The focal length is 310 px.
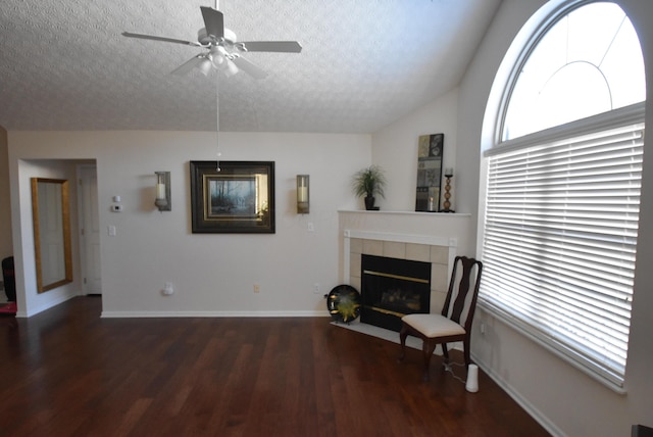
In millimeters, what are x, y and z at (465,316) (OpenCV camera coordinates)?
(1327, 929, 2992)

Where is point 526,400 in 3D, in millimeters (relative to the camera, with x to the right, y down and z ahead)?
(1432, 1301, 2242)

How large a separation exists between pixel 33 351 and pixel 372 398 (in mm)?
3306

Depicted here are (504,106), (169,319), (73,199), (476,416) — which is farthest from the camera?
(73,199)

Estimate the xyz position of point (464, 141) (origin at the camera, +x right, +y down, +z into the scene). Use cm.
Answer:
(138, -77, 312)

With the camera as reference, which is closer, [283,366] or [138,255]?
[283,366]

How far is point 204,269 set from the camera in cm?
402

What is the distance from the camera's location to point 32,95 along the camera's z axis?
10.4ft

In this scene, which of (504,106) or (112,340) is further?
(112,340)

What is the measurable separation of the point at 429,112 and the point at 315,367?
9.47 ft

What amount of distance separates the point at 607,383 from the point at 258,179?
3.56 m

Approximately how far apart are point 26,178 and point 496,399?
221 inches

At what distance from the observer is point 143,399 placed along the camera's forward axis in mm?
2344

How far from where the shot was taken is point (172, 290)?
158 inches

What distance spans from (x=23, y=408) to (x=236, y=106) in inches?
121

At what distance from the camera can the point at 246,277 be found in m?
4.05

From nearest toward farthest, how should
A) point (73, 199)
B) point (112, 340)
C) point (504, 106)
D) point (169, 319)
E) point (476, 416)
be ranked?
1. point (476, 416)
2. point (504, 106)
3. point (112, 340)
4. point (169, 319)
5. point (73, 199)

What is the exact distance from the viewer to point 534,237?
7.38ft

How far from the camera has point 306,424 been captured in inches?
82.3

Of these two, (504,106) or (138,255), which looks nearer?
(504,106)

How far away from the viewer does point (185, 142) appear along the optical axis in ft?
12.8

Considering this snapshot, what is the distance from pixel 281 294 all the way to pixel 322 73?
8.75ft

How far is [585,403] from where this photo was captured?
5.88 feet
